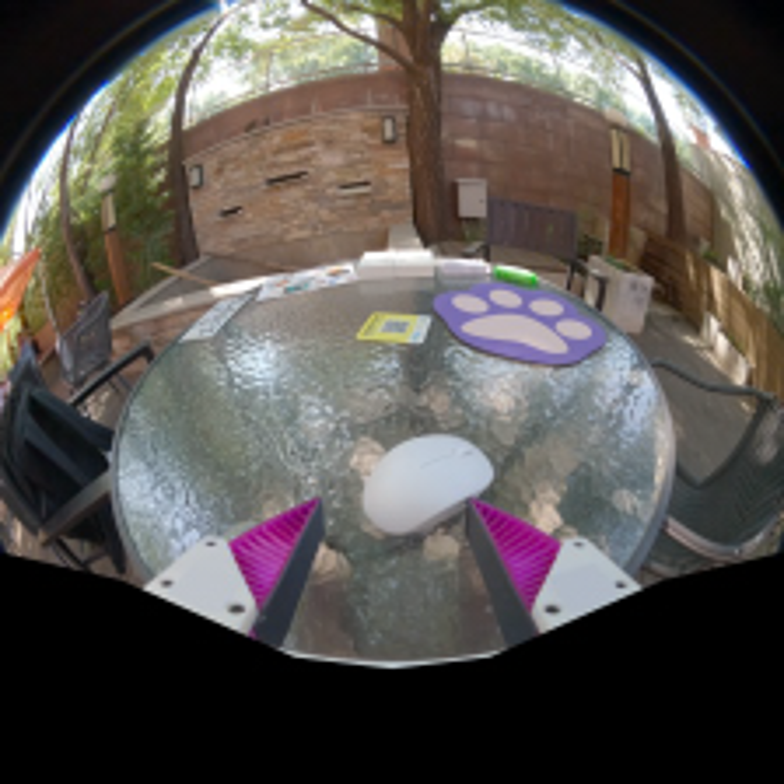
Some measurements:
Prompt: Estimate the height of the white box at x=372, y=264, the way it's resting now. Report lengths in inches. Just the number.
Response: 1.3

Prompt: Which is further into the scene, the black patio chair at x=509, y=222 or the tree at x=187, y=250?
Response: tree

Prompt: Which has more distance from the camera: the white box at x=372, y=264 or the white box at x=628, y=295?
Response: white box at x=628, y=295

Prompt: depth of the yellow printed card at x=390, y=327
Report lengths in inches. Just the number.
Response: 16.4

